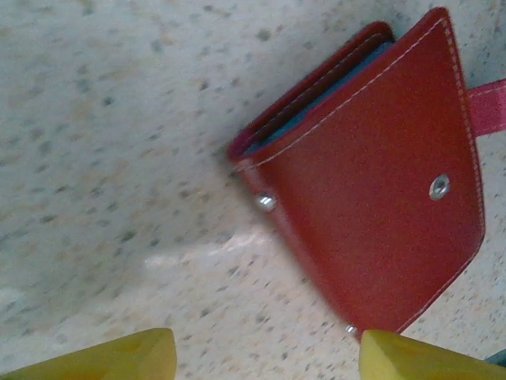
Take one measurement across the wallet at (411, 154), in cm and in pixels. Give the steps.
Actual span ~ 9.6 cm
Endpoints: (293, 253), (501, 80)
Span in pixels = sqrt((501 - 293)**2 + (253 - 80)**2) = 271 px
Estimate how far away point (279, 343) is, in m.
0.145
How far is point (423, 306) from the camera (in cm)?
15.2
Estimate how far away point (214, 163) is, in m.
0.108
